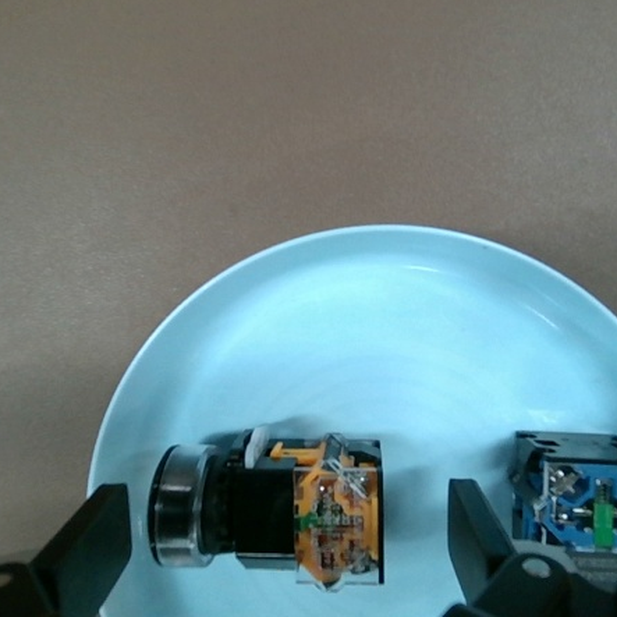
Hey, if someone wanted to slide the pale blue plate at [405, 323] so it lines up with the gripper, would they push it right or left in the photo?
a: left b: right
a
Which direction in the image, down or up, should the pale blue plate at [405, 323] be moved toward the blue switch at [591, 490]?
a: up b: down
b
In relation to the orange switch at [272, 504], is the blue switch at [591, 490] right or left in the image?
a: right b: left
a
Compared to the pale blue plate at [405, 323], which way vertically is the orange switch at [272, 504] in the image, down or up?
a: down b: up
a
